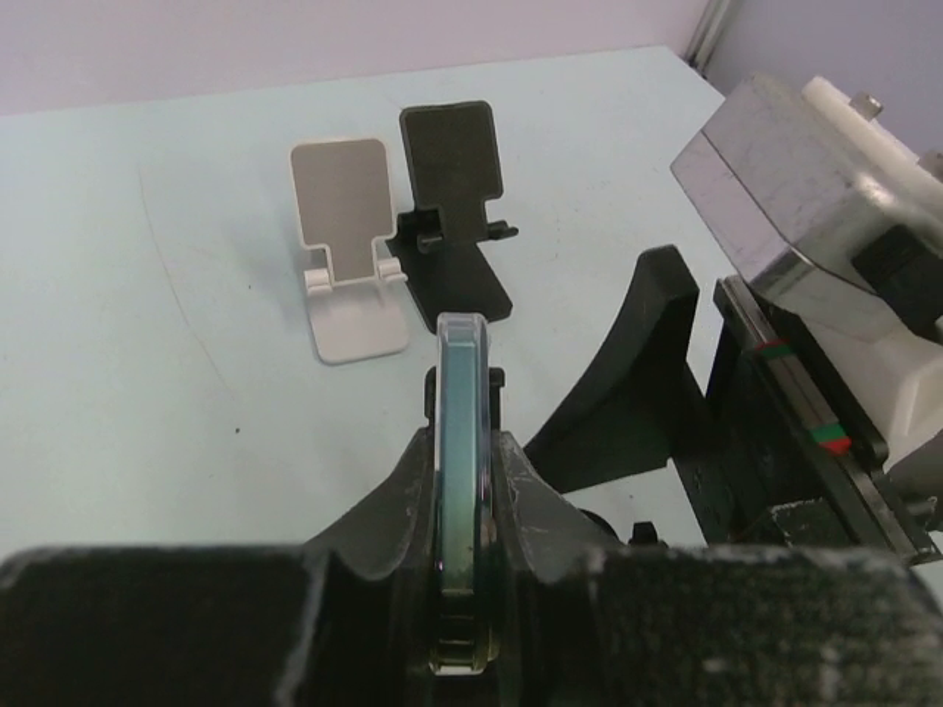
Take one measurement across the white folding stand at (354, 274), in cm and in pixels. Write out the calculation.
Physical span ≈ 14.5 cm
Edges: (336, 140), (366, 358)
Span in the image = sqrt((366 - 336)^2 + (358 - 140)^2) = 220 px
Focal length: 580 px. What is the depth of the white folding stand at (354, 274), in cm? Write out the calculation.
Depth = focal length * physical span / span in the image = 580 * 14.5 / 220 = 38.2 cm
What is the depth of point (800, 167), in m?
0.095
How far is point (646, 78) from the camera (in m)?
0.708
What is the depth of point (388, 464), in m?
0.368
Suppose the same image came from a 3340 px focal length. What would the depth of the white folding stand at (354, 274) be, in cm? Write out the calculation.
Depth = focal length * physical span / span in the image = 3340 * 14.5 / 220 = 220.1 cm
